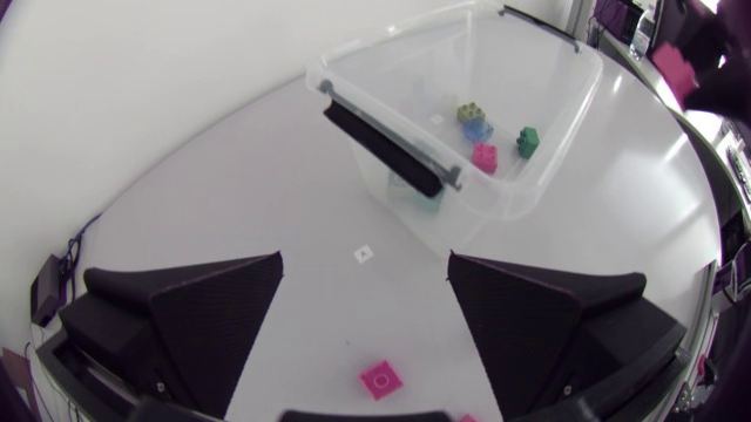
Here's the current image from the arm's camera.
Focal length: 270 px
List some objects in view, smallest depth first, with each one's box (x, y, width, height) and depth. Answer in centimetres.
clear plastic bin: [306, 1, 296, 253], 28.4 cm
small white paper marker: [354, 245, 19, 19], 28.7 cm
green toy block: [516, 127, 24, 32], 30.7 cm
blue toy block: [462, 118, 32, 26], 34.7 cm
green toy block: [456, 102, 29, 21], 36.4 cm

